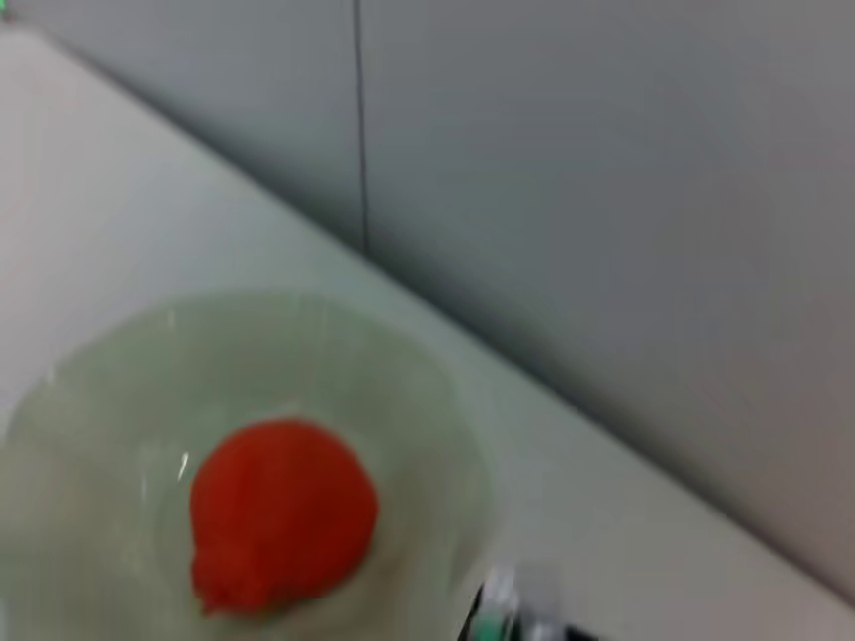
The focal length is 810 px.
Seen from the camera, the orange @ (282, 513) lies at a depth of 34 cm.
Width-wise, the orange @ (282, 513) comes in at 8 cm.
